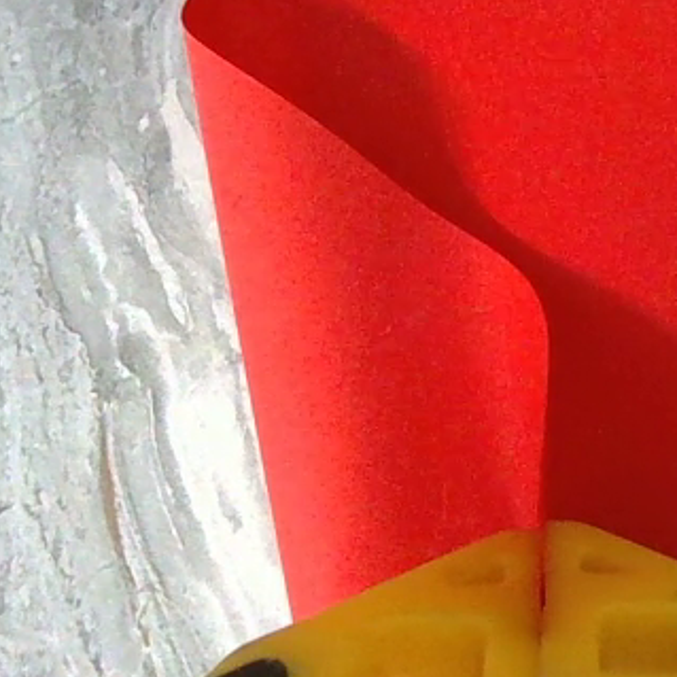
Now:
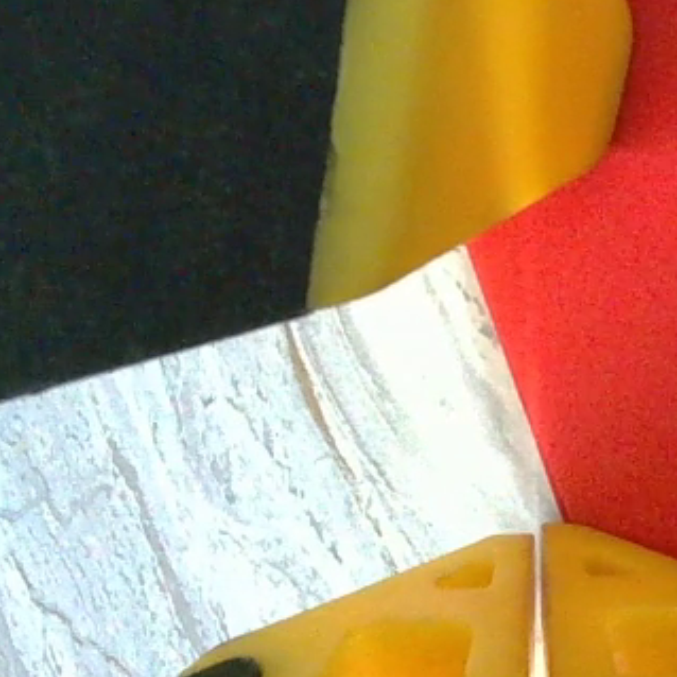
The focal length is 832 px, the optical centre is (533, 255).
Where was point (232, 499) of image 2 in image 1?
[1, 609]
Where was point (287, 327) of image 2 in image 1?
[103, 440]
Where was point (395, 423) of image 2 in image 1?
[185, 534]
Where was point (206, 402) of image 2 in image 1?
[2, 508]
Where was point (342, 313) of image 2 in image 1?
[158, 431]
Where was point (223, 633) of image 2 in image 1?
out of view
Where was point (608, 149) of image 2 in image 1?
moved
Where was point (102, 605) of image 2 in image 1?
out of view
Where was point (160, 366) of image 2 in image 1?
out of view
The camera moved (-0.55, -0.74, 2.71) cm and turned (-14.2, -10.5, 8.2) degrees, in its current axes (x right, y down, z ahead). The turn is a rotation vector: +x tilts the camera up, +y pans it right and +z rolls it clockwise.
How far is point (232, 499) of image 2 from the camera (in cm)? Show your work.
Same point in image 1: (1, 609)
Lens distortion: too large to triangulate
Depth by eye ≈ 13.0 cm
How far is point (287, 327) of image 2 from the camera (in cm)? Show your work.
Same point in image 1: (103, 440)
Lens distortion: small
Corrected for the turn = (103, 440) rotated by (14.2, 10.5, -8.2) degrees = (304, 269)
Parallax in y = 269 - 327 = -58 px
Pixels from centre = 269 - 255 = 14 px
Depth = (focal length · move down - pixels from centre · move ahead) / parallax = (832 · (-0.74) - 14 · 2.71) / (-58) = (-615.68 - 37.94) / (-58) = -653.62 / (-58) = 11.3 cm
